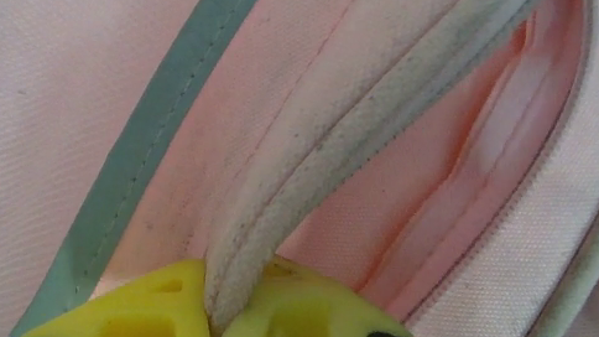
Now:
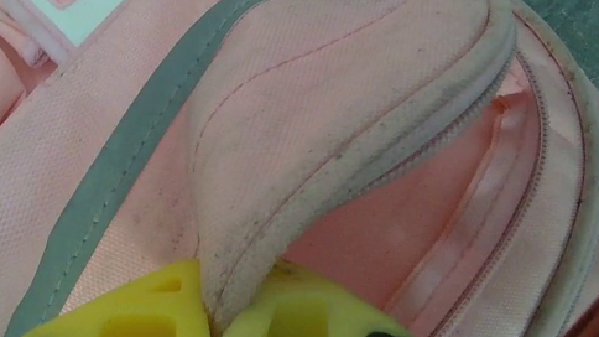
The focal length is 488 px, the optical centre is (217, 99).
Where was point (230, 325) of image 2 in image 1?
on the gripper
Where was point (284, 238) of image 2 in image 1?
moved
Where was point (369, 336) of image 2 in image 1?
on the gripper
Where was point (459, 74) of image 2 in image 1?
moved
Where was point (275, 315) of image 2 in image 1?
on the gripper
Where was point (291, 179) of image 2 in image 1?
moved
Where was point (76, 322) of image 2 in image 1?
on the gripper
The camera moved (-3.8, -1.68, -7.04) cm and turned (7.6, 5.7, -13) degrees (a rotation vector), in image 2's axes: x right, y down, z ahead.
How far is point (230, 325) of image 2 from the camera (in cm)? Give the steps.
Match in image 1: it moves with the camera, so can't triangulate
Depth ≈ 6.7 cm
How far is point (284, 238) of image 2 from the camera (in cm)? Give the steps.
Match in image 1: it moved, so can't triangulate
Depth ≈ 7.5 cm
